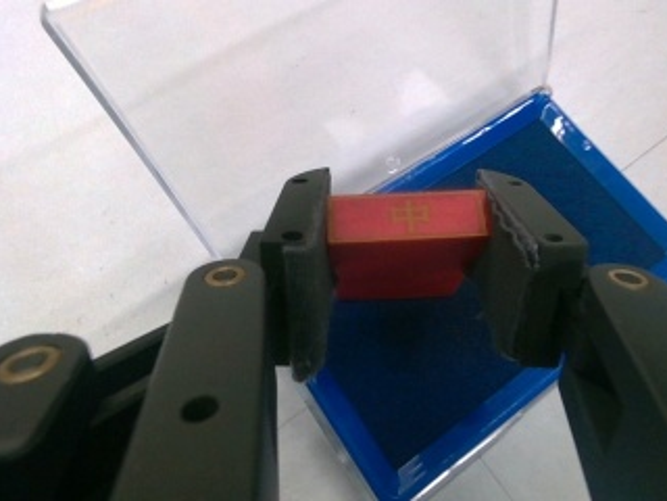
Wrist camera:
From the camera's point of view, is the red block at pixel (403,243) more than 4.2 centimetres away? yes
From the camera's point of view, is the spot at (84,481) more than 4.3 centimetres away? yes
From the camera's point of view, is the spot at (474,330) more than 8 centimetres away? yes
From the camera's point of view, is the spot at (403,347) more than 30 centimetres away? no
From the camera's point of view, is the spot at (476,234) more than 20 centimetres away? no
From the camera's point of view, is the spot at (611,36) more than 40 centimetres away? no
